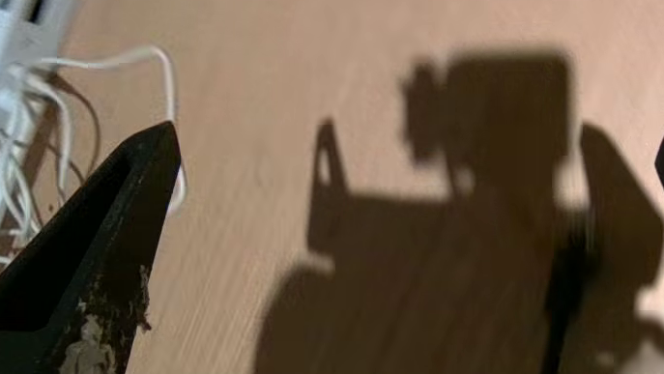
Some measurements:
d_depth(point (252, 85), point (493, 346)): 0.059 m
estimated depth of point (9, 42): 0.356 m
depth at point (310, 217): 0.290 m
